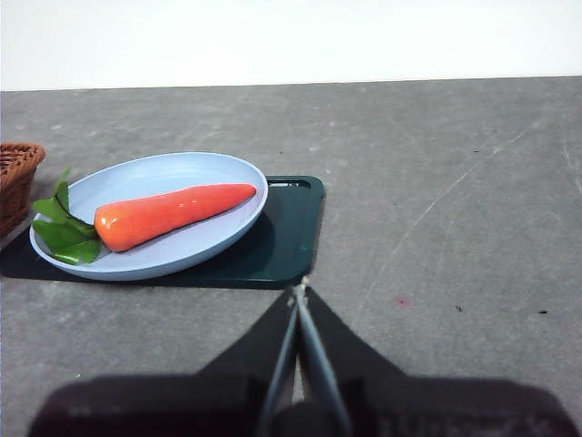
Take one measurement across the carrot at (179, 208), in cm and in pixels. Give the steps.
Real size ≈ 13.8 cm
Opposite edges: (98, 232), (255, 187)
Size in the image = √((255 - 98)² + (232 - 187)²) = 163 px
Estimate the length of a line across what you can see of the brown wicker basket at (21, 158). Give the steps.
Real size ≈ 7.6 cm
Opposite edges: (22, 143), (22, 220)
Size in the image = 220 - 143 = 77 px
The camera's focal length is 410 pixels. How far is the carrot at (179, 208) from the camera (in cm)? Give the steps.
Depth = focal length × real size / size in the image = 410 × 13.8 / 163 = 34.7 cm
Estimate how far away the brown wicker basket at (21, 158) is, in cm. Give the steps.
Depth = focal length × real size / size in the image = 410 × 7.6 / 77 = 40.5 cm
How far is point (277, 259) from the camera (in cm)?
32.1
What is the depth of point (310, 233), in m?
0.34
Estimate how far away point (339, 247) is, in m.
0.34
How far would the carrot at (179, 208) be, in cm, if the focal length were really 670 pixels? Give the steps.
Depth = focal length × real size / size in the image = 670 × 13.8 / 163 = 56.7 cm
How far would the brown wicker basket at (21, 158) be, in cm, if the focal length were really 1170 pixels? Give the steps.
Depth = focal length × real size / size in the image = 1170 × 7.6 / 77 = 115.5 cm
